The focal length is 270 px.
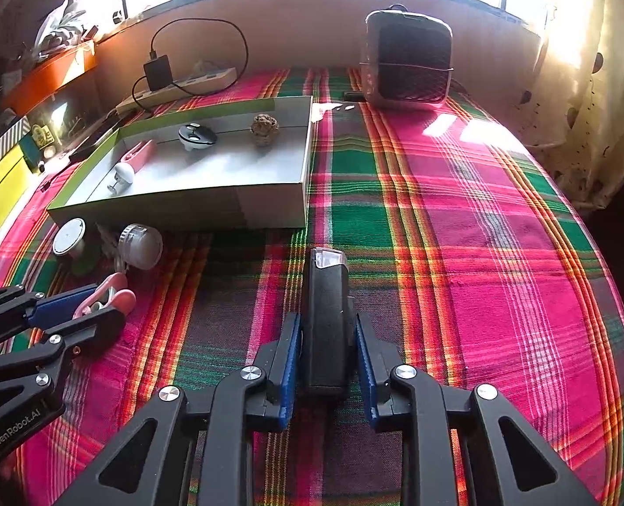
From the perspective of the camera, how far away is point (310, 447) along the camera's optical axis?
0.092 meters

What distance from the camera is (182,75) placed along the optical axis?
45.0cm

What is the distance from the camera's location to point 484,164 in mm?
219

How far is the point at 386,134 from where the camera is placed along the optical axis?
9.70 inches

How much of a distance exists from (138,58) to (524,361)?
2.546 feet

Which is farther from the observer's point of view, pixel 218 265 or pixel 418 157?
pixel 418 157

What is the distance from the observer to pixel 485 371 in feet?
0.344

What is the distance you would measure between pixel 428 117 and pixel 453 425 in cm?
33.6

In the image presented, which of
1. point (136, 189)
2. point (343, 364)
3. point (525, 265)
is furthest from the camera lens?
point (136, 189)

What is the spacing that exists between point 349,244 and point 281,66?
0.490 metres

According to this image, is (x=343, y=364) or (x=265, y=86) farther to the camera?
(x=265, y=86)

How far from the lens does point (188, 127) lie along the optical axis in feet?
0.765

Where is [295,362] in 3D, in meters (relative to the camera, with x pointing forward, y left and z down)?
(0.094, 0.006, 0.040)

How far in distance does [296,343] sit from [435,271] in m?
0.092

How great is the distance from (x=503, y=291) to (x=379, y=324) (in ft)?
0.270

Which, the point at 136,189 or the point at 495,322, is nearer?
the point at 495,322

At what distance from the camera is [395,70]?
0.806 feet

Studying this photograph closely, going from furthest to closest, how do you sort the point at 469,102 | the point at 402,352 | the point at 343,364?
the point at 469,102 → the point at 402,352 → the point at 343,364

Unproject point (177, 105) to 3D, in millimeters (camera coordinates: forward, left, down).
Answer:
(358, 226, -243)

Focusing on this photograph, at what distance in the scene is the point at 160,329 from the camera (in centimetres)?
12.9

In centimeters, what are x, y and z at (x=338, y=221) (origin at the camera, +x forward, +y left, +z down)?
(17.2, -1.7, -2.1)

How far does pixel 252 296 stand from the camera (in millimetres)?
141

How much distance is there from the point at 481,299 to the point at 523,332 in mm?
34
